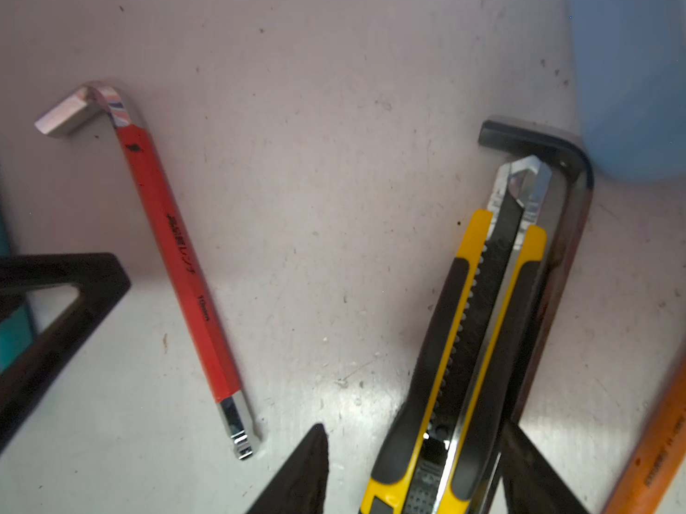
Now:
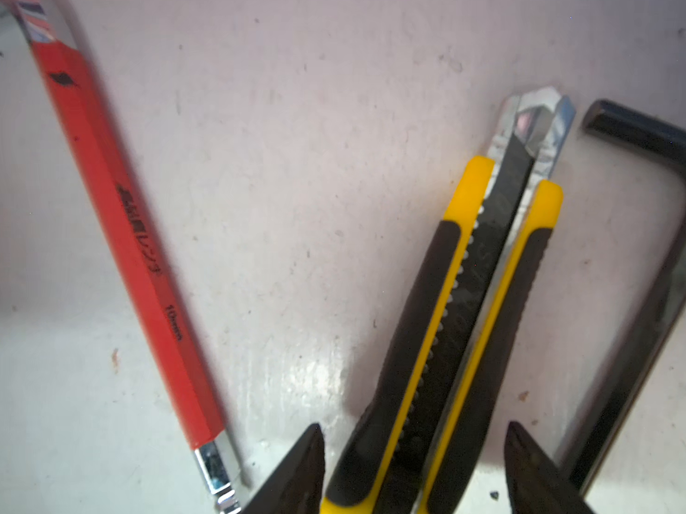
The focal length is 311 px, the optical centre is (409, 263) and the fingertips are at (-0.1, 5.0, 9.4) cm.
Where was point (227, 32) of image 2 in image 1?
[236, 104]
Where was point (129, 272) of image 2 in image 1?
[174, 273]
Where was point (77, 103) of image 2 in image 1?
[143, 162]
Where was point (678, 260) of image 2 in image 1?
[560, 228]
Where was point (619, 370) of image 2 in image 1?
[527, 319]
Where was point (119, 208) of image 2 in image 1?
[168, 229]
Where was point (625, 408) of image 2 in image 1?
[534, 353]
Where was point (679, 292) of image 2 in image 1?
[563, 255]
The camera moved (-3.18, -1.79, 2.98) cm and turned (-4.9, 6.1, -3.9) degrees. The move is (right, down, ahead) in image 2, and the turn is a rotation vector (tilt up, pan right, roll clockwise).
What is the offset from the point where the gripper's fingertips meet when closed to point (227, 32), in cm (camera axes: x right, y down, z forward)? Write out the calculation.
In image 1: (236, 104)
Lens distortion: small
Corrected for the turn = (236, 104) rotated by (4.9, -6.1, 3.9) degrees = (193, 42)
Parallax in x = 193 − 227 = -34 px
Pixels from centre = 193 − 409 = -216 px
Depth = (focal length × move right − pixels from centre × move ahead) ÷ parallax = (311 × (-3.18) − (-216) × 2.98) ÷ (-34) = (-988.98 − (-643.68)) ÷ (-34) = -345.3 ÷ (-34) = 10.2 cm
Right of the camera ≈ -6.0 cm
Down from the camera ≈ -7.2 cm
Offset = (right, down, depth) − fingertips = (-6.0, -7.2, 10.2) − (-0.1, 5.0, 9.4) = (-5.9, -12.2, 0.8) cm
Between the fingers? no
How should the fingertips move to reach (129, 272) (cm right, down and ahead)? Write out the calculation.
In image 1: (174, 273)
Lens distortion: small
Corrected for the turn = (174, 273) rotated by (4.9, -6.1, 3.9) degrees = (117, 227)
Parallax in y = 227 − 272 = -45 px
Pixels from centre = 227 − 263 = -36 px
Depth = (focal length × move down − pixels from centre × move ahead) ÷ parallax = (311 × (-1.79) − (-36) × 2.98) ÷ (-45) = (-556.69 − (-107.28)) ÷ (-45) = -449.41 ÷ (-45) = 10.0 cm
Right of the camera = (x − centre x) × depth ÷ focal length = (129 − 409) × 10.0 ÷ 311 = -9.0 cm
Down from the camera = (y − centre y) × depth ÷ focal length = (272 − 263) × 10.0 ÷ 311 = 0.3 cm
Offset = (right, down, depth) − fingertips = (-9.0, 0.3, 10.0) − (-0.1, 5.0, 9.4) = (-8.9, -4.7, 0.6) cm
Between the fingers? no
